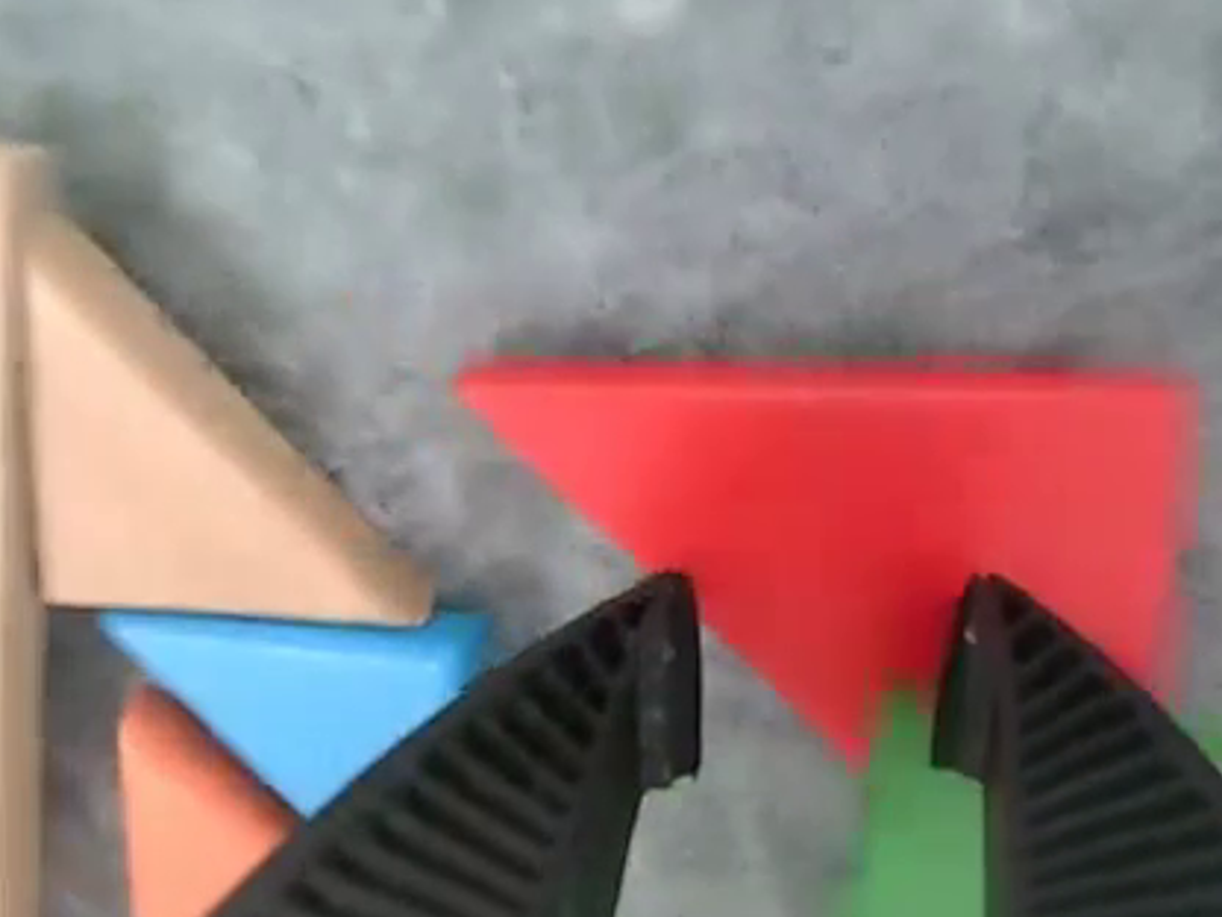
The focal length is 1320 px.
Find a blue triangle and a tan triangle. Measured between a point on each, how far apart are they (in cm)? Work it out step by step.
Blue triangle: at (306, 689), depth: about 12.6 cm
Tan triangle: at (160, 483), depth: about 12.2 cm
Gap across the image: about 2.3 cm
Depth gap = 12.6 - 12.2 = 0.4 cm
Distance = sqrt(gap across the image^2 + depth gap^2) = sqrt(2.3^2 + 0.4^2) = 2.3 cm
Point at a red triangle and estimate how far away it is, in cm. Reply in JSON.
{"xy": [865, 483], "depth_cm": 13.0}
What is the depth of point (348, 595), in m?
0.127
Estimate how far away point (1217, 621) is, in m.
0.145
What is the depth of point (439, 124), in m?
0.124
